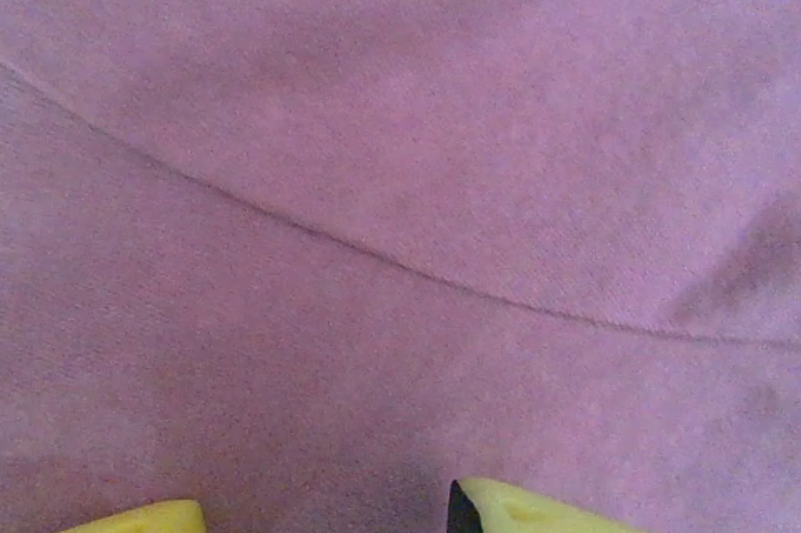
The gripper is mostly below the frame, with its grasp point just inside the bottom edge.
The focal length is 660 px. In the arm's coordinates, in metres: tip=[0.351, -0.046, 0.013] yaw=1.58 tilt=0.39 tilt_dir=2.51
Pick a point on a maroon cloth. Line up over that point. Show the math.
Maroon cloth: at (293, 202)
Where the gripper would land: (317, 505)
Offset right in the image ≈ -0.003 m
Offset up in the image ≈ 0.044 m
Image right, in the arm's axes = (cos(yaw), sin(yaw)) = (cos(1.58), sin(1.58)) = (-0.009, 1.000)
Image up, in the arm's axes = (-sin(yaw), cos(yaw)) = (-1.000, -0.009)
Move = offset right · image right + offset up · image up = -0.003 · (-0.009, 1.000) + 0.044 · (-1.000, -0.009) = (-0.044, -0.003) m
Goal = tip + move = (0.351, -0.046) + (-0.044, -0.003) = (0.307, -0.049) m
Length of the move = √((-0.044)² + (-0.003)²) = 0.044 m
Already lined up (within 0.02 m)? 0.044 ≥ 0.02, so no
